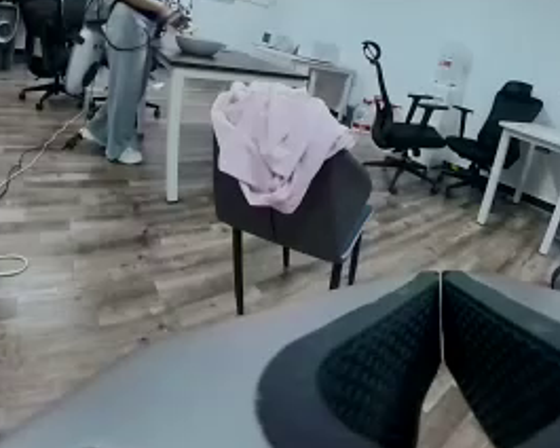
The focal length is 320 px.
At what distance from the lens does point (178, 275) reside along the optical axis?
1.385m

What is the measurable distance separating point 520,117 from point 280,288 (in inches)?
86.03

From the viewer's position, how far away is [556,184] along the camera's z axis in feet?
6.325

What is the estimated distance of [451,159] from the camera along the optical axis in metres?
2.791

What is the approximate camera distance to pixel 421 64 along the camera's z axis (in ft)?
9.184

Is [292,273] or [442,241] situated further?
[442,241]

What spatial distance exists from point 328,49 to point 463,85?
175.6cm

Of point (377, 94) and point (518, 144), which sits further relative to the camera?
point (377, 94)

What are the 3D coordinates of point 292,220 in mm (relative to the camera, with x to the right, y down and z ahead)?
(30, -7, 835)

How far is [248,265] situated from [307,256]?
0.263m

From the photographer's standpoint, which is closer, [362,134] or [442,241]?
[442,241]

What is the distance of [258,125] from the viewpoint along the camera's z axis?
0.600m

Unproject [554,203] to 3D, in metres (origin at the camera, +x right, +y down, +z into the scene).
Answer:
(2.164, -0.019, 1.984)

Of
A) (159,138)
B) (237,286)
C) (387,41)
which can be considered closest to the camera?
(237,286)

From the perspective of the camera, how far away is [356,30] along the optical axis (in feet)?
11.594

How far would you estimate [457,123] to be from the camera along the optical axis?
8.258 ft

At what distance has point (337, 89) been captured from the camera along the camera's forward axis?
3.985 m

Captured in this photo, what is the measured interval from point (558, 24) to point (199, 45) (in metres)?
2.732

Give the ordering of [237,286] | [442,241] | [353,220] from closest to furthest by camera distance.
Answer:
[353,220]
[237,286]
[442,241]

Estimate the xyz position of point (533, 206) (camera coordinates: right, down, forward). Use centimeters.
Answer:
(204.2, -2.3, 212.5)

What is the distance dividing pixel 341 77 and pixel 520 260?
328.4 centimetres

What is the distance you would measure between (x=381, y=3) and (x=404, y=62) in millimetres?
915

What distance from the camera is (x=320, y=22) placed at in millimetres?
4121
